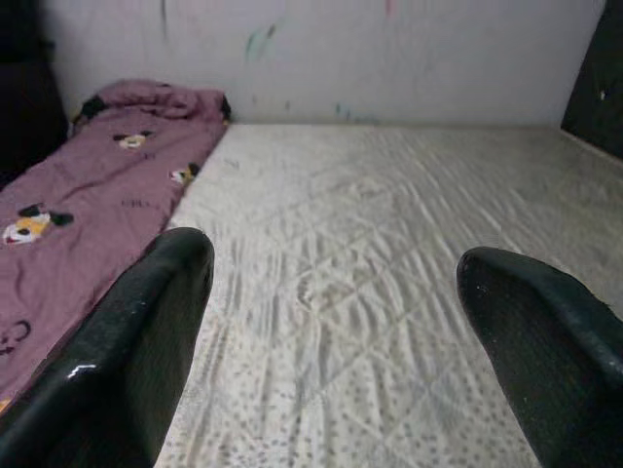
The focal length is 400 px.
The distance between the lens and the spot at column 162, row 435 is 76 mm.
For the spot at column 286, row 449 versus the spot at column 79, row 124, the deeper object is the spot at column 79, row 124.
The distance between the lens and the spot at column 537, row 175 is 1092 mm.
